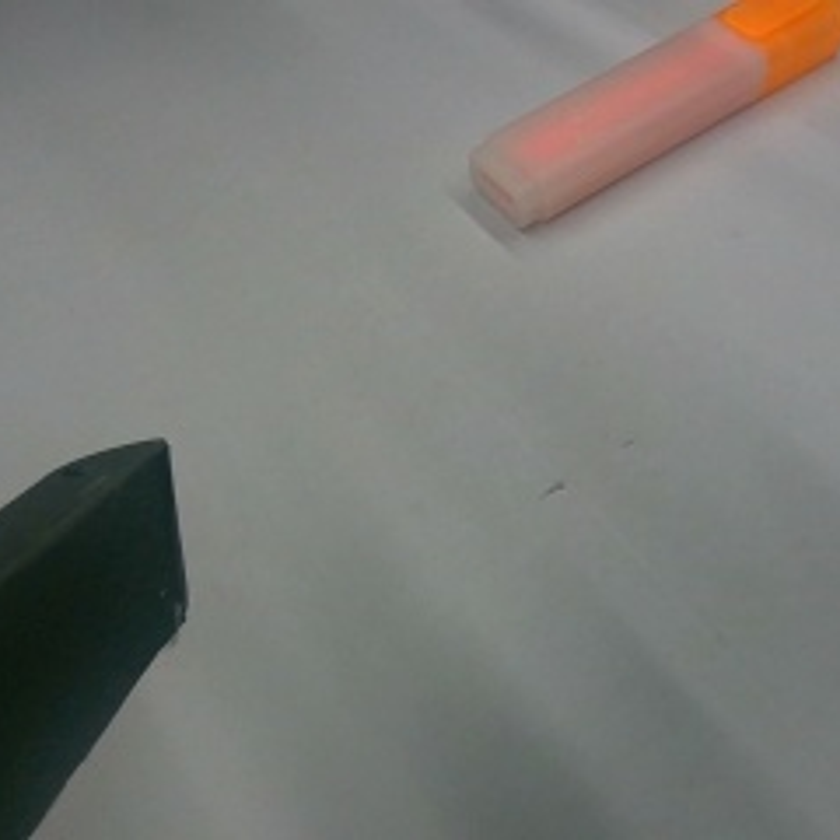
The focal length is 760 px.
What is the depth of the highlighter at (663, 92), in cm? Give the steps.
Physical size ≈ 2.6 cm
Endpoints: (641, 53), (689, 139)
Size in pixels = √((689 − 641)² + (139 − 53)²) = 98 px
Distance from the camera = focal length × physical size ÷ size in pixels = 760 × 2.6 ÷ 98 = 20.2 cm
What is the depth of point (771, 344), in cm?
16.9
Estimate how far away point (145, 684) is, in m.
0.141
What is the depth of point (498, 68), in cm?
22.4
